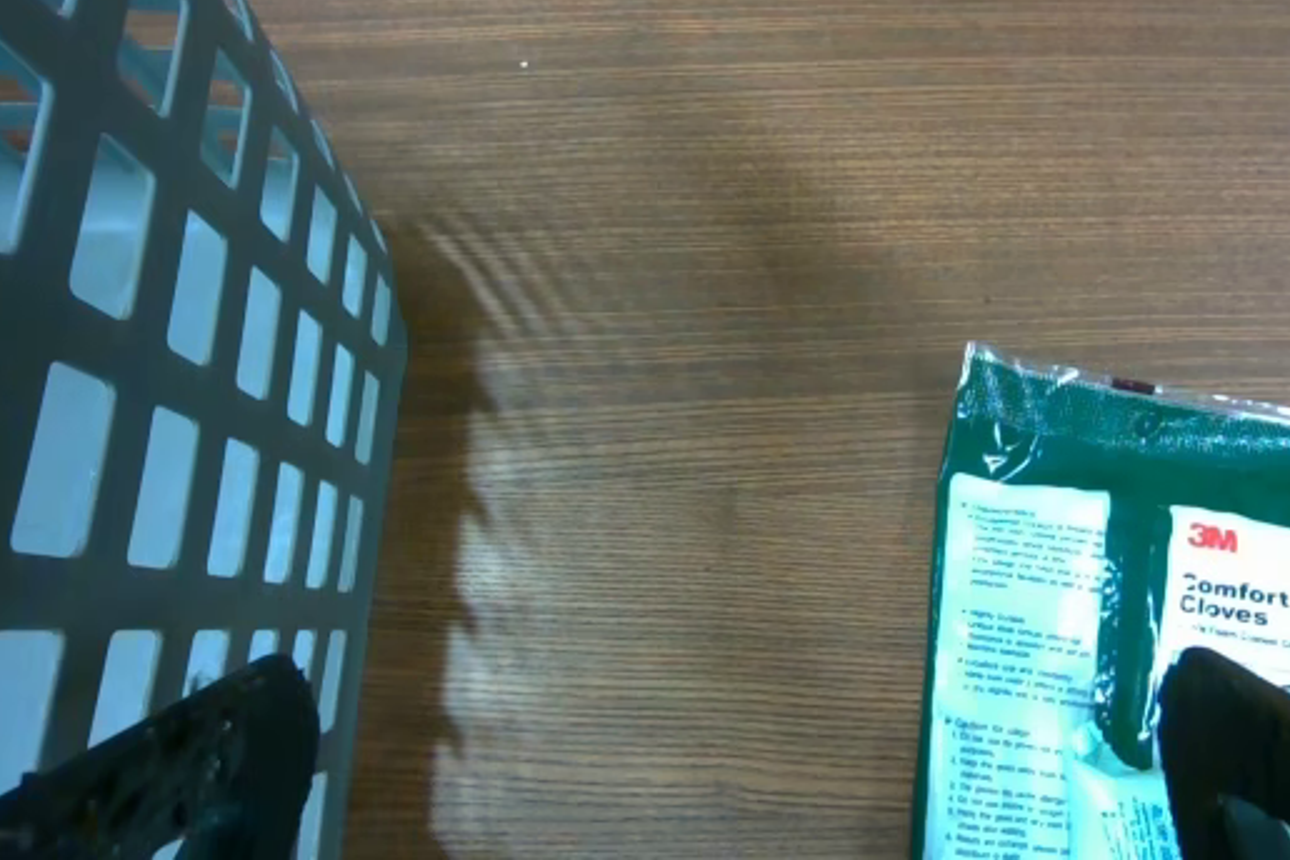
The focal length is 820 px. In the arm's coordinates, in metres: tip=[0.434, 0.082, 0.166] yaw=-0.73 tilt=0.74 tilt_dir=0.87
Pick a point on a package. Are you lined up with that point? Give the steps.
Package: at (1141, 538)
Where the gripper would land if lowered straight down: (747, 669)
Gap right in the picture ≈ 0.126 m
Gap up in the picture ≈ 0.042 m
Picture right, in the arm's axes = (cos(yaw), sin(yaw)) = (cos(-0.73), sin(-0.73)) = (0.745, -0.667)
Picture up, in the arm's axes = (-sin(yaw), cos(yaw)) = (0.667, 0.745)
Move = gap right × picture right + gap up × picture up = 0.126 × (0.745, -0.667) + 0.042 × (0.667, 0.745) = (0.122, -0.053) m
Target = tip + move = (0.434, 0.082) + (0.122, -0.053) = (0.556, 0.029) m
Length of the move = √(0.122² + (-0.053)²) = 0.133 m
Lined up (within 0.02 m)? 0.133 ≥ 0.02, so no
